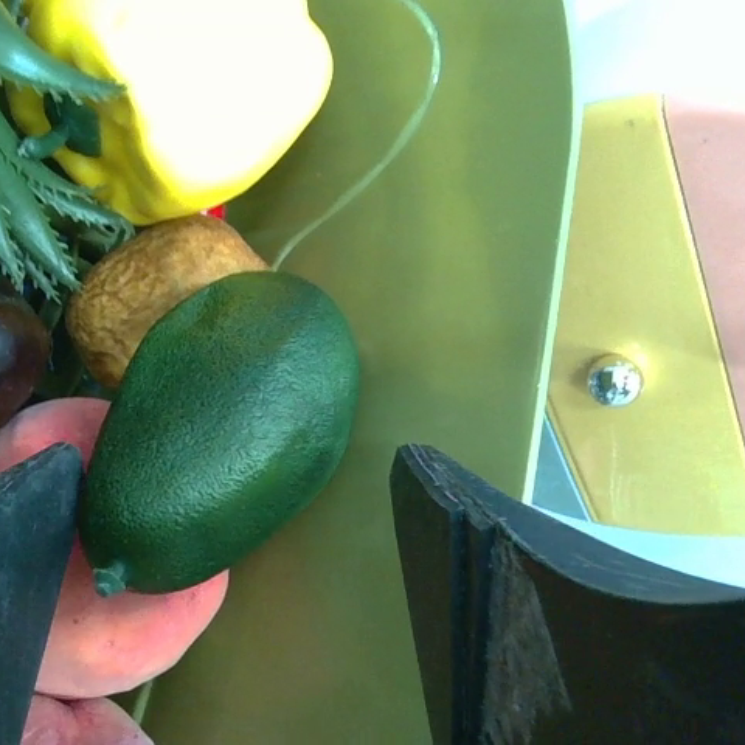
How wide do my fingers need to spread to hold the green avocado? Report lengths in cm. approximately 5.2 centimeters
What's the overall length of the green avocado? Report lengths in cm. approximately 8.2 centimeters
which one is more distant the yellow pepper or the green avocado the yellow pepper
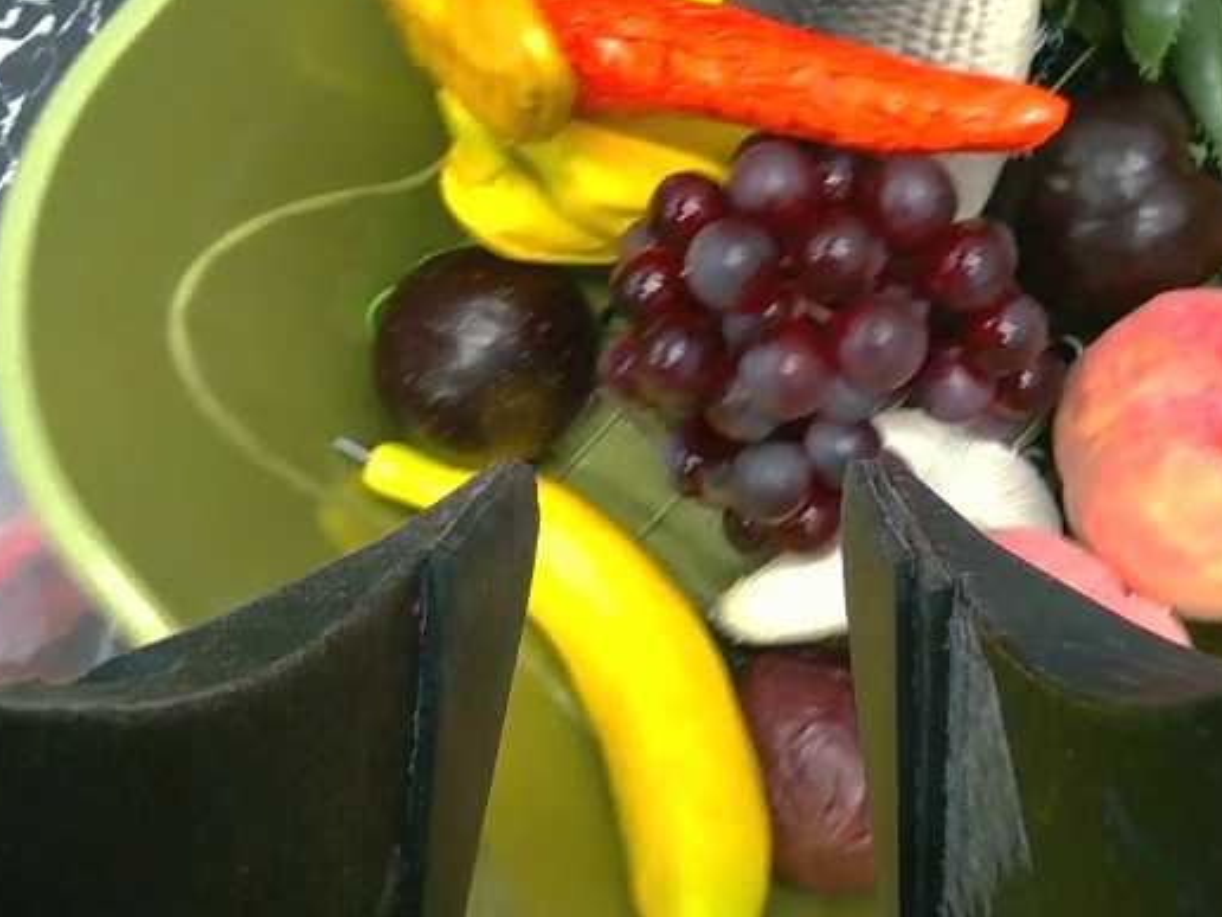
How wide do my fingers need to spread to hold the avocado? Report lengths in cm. approximately 6.1 centimeters
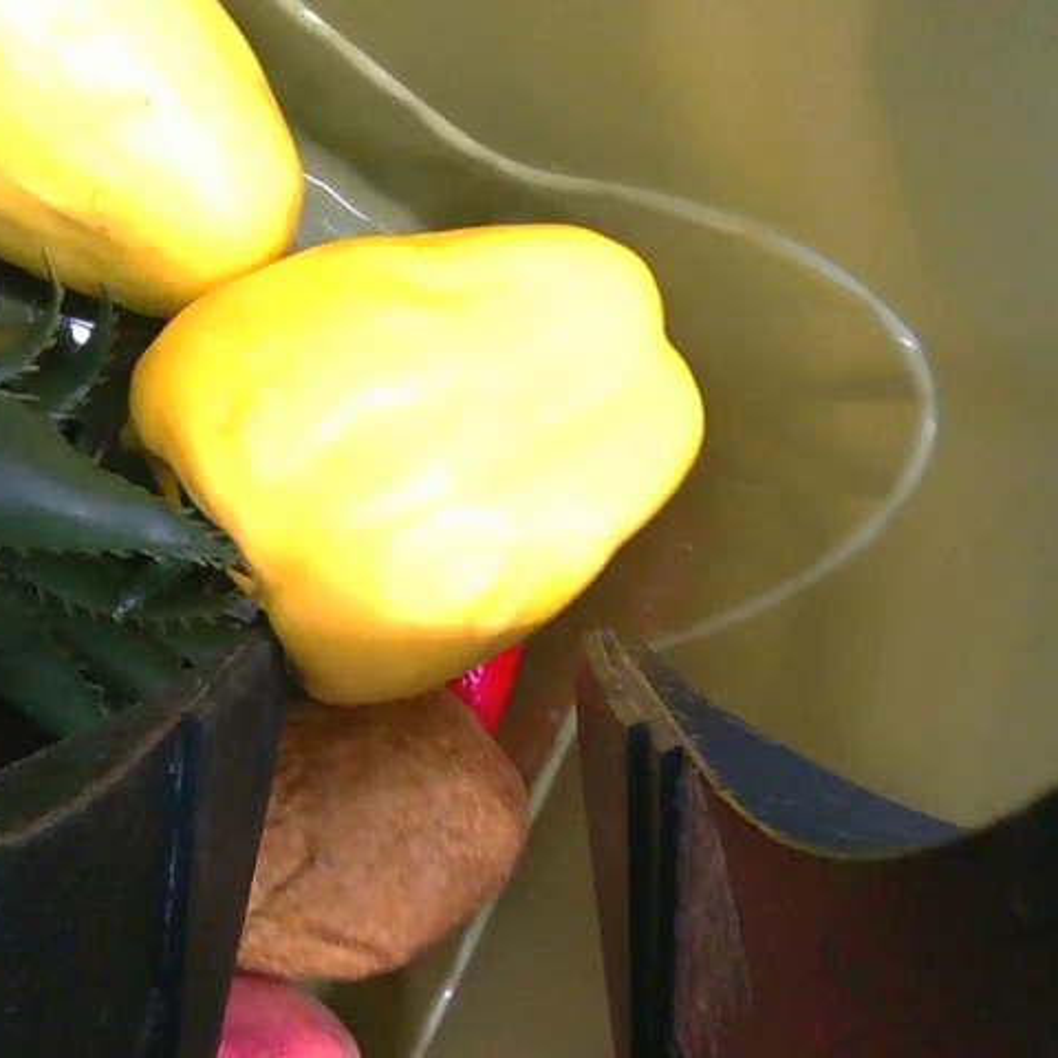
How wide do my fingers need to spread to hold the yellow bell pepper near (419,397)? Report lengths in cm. approximately 7.3 centimeters
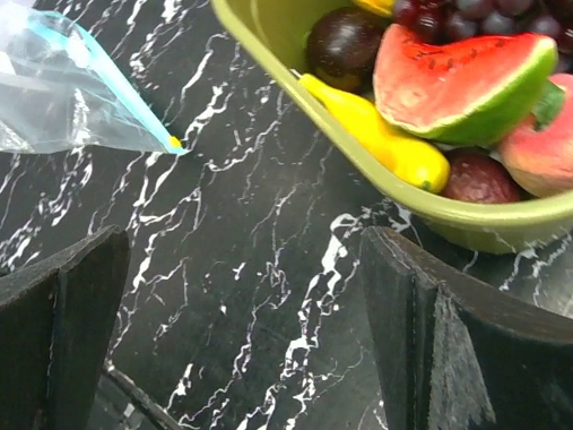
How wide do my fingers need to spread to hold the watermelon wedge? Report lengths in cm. approximately 5.9 centimeters
